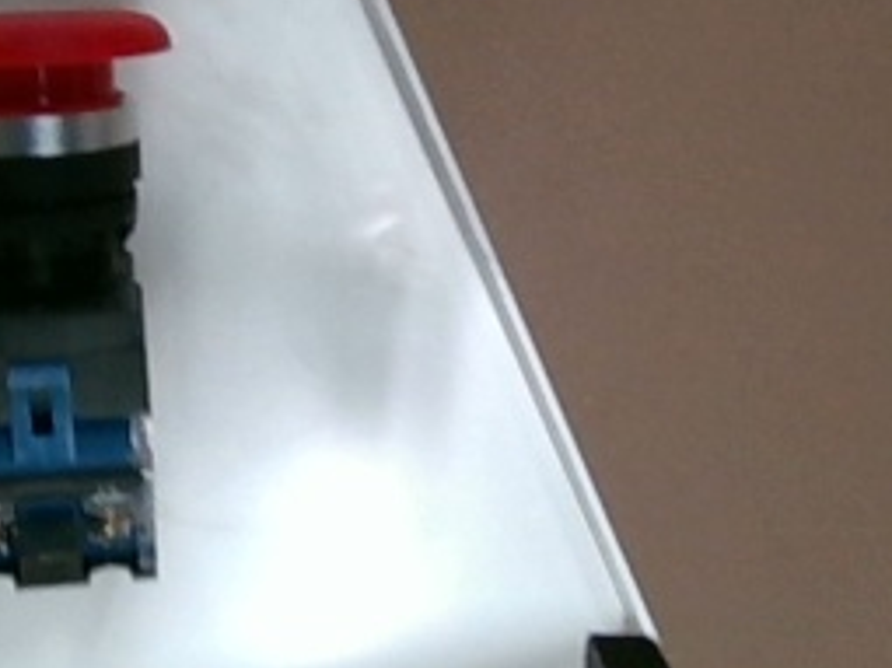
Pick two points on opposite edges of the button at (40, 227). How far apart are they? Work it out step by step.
True span ≈ 8.0 cm
Opposite edges: (25, 14), (66, 582)
Span in pixels = √((66 - 25)² + (582 - 14)²) = 569 px
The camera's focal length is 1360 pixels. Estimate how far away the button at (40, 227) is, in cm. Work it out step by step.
Distance from the camera = focal length · true span / span in pixels = 1360 · 8.0 / 569 = 19.1 cm
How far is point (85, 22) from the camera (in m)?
0.193
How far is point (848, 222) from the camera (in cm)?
37.7
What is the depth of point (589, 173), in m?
0.369
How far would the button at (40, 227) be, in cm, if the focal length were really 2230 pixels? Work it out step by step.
Distance from the camera = focal length · true span / span in pixels = 2230 · 8.0 / 569 = 31.4 cm
